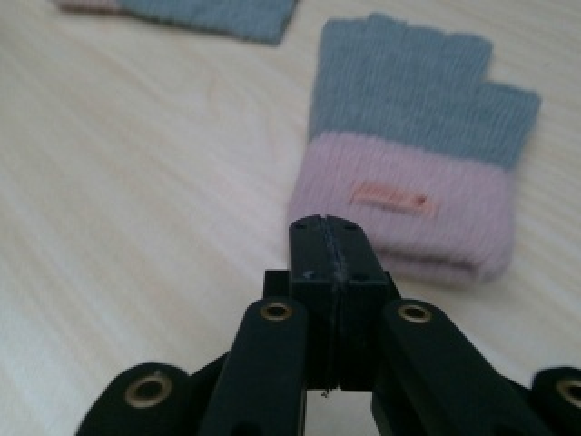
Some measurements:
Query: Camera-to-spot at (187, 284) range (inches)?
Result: About 5.8 inches.
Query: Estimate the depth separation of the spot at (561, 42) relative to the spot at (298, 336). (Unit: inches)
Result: 6.3 inches behind.
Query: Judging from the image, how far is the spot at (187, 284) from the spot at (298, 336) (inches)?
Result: About 3.7 inches.
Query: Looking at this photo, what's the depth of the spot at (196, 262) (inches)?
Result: I'd say 6.0 inches.
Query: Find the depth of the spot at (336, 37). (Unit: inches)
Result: Around 8.5 inches.
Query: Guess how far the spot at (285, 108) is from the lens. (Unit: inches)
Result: It's 7.7 inches away.
